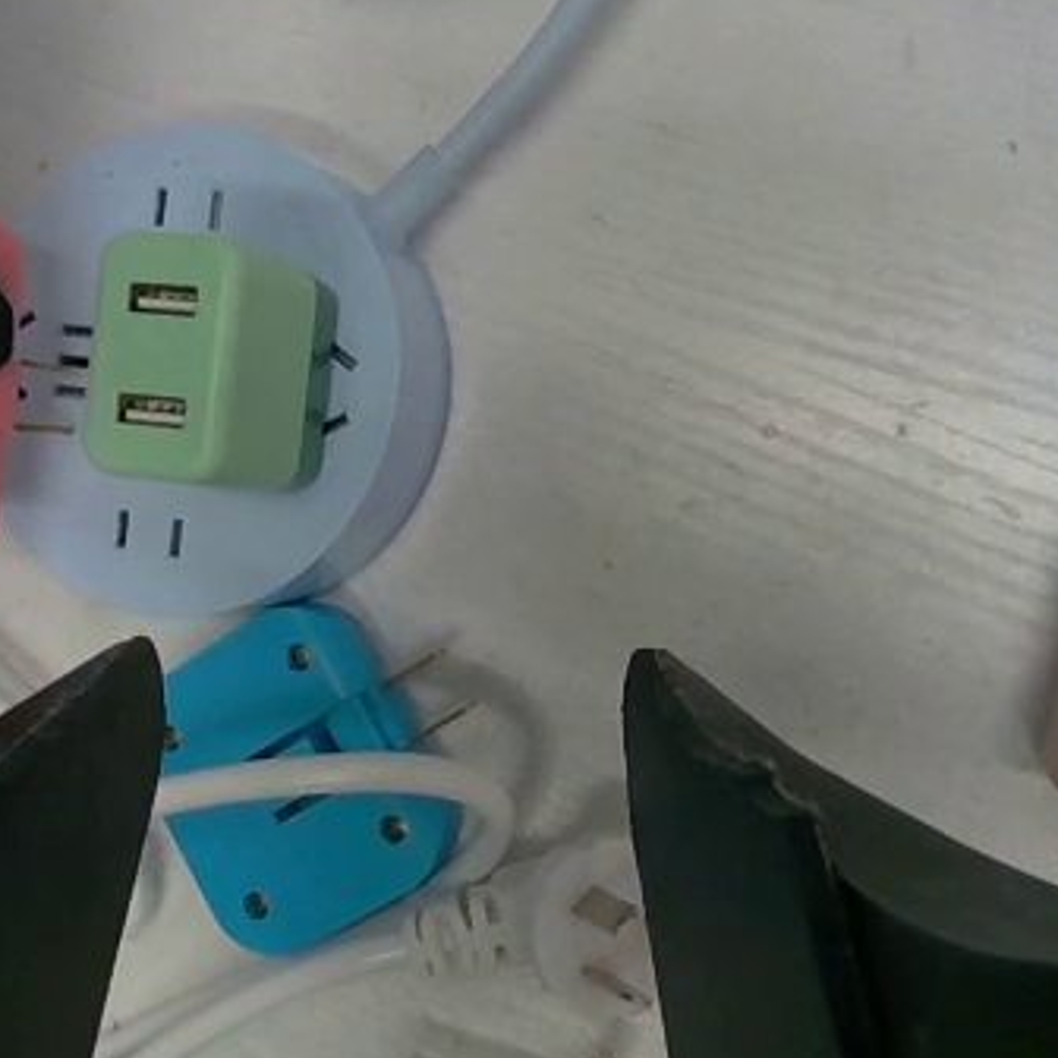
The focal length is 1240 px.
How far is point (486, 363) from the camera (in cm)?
25.9
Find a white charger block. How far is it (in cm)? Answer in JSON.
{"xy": [149, 546], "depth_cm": 25.2}
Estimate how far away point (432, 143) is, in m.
0.26
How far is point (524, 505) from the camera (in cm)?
25.7
